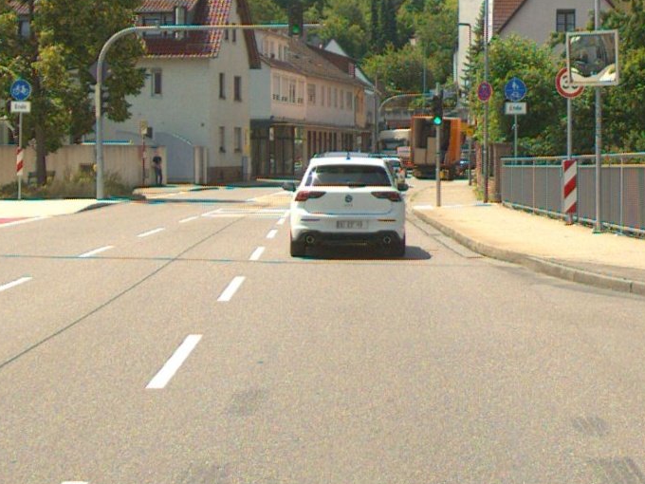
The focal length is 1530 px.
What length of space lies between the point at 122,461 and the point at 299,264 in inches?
524

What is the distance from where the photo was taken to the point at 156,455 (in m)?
8.11

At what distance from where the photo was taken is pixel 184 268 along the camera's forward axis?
20.6 meters

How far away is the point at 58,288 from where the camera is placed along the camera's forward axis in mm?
17944

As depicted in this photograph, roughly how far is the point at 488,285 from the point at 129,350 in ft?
21.1

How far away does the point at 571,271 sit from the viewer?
61.7 ft

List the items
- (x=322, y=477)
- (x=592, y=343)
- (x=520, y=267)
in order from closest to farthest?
(x=322, y=477) < (x=592, y=343) < (x=520, y=267)

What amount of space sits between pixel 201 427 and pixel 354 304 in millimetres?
7018

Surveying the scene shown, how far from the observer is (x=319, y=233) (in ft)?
73.2

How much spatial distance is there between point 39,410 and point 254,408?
4.30 ft

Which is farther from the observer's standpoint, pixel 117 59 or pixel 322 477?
pixel 117 59

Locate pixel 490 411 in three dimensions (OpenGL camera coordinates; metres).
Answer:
(1.05, -1.00, -9.50)

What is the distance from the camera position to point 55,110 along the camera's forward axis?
172 feet

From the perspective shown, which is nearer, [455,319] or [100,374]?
[100,374]

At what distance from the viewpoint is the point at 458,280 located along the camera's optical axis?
18.5 m

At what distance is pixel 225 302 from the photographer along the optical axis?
16.0 metres

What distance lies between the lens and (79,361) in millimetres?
11792

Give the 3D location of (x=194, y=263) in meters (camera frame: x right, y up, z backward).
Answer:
(-1.76, -0.28, -21.44)

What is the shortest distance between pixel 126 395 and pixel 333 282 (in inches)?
332

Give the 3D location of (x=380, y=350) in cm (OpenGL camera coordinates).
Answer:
(47, -82, -1231)

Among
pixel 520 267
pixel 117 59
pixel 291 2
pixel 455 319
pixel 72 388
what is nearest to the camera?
pixel 72 388

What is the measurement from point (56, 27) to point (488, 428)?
43435mm
